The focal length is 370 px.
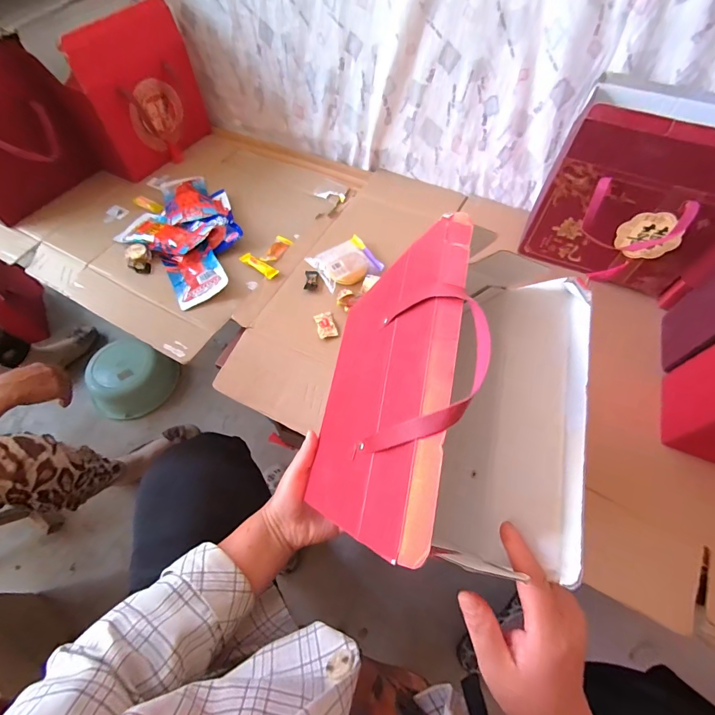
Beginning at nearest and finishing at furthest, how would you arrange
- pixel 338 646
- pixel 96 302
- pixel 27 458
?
pixel 338 646 → pixel 27 458 → pixel 96 302

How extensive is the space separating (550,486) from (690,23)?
0.661 metres

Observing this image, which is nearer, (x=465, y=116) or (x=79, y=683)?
(x=79, y=683)

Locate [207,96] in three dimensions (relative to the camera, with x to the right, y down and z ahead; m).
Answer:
(-0.378, -0.658, 0.938)

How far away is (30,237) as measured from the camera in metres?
0.799

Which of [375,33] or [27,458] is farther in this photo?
[375,33]

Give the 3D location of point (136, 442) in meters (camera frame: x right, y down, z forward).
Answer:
(-0.632, 0.244, 1.065)

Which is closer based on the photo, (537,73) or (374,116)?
(537,73)

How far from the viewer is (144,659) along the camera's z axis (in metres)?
0.330

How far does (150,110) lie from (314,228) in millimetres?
453

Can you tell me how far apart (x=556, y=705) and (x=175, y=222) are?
869 mm

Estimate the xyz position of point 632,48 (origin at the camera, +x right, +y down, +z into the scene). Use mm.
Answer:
(404, -455, 553)

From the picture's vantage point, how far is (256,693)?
277 millimetres

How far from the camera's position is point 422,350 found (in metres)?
0.277

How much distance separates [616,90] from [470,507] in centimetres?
64.9

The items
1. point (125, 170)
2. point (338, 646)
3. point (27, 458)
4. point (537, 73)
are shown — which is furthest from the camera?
point (125, 170)

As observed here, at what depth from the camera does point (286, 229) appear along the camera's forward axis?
2.494ft

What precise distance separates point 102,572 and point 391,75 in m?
1.262

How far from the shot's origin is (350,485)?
1.087ft

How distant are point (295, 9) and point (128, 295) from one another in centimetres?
62.5

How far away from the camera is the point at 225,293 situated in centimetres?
67.8

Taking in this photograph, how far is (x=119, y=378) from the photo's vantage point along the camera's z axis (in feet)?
3.352

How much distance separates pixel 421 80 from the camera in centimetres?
70.4
